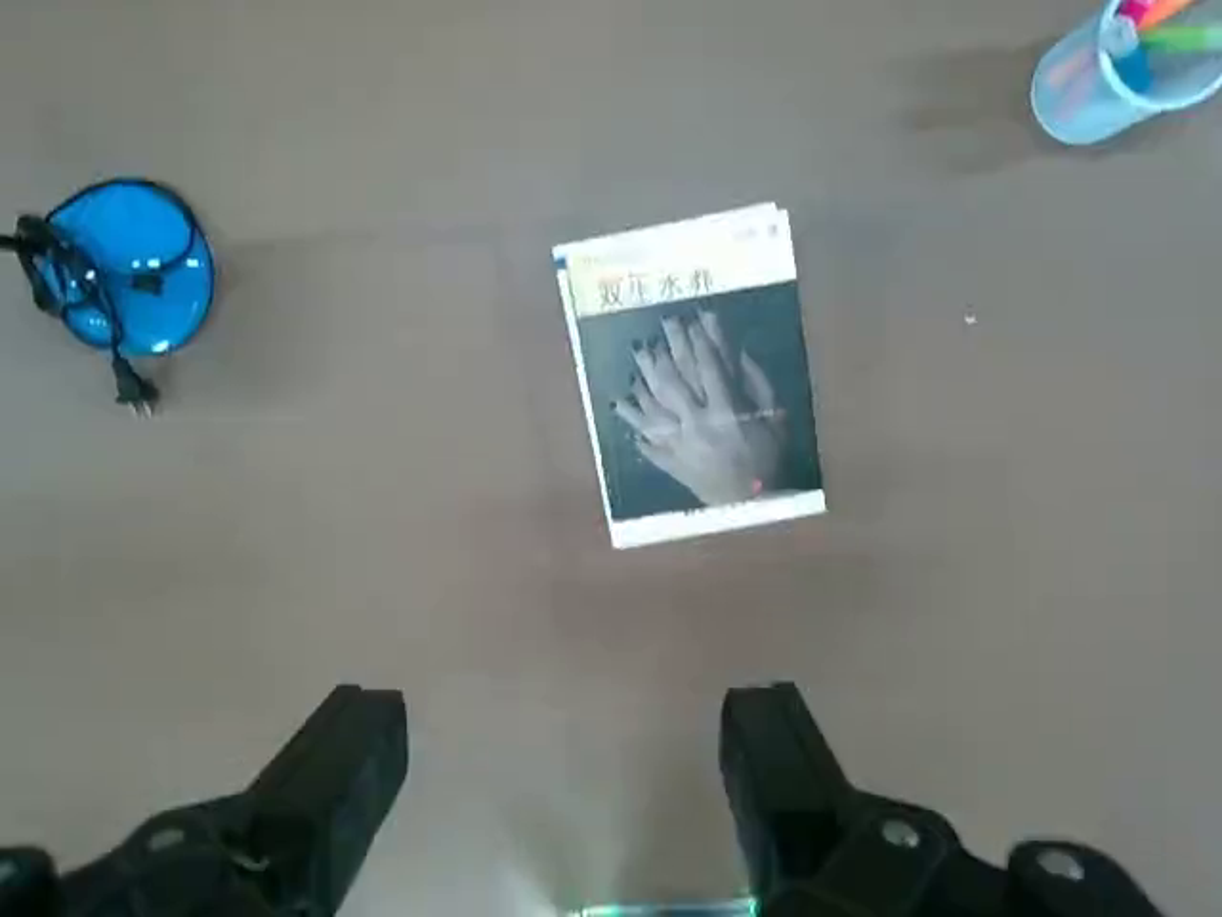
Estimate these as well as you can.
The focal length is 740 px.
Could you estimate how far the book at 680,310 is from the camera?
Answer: about 54.8 cm
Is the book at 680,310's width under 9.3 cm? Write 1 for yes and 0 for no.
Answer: 0
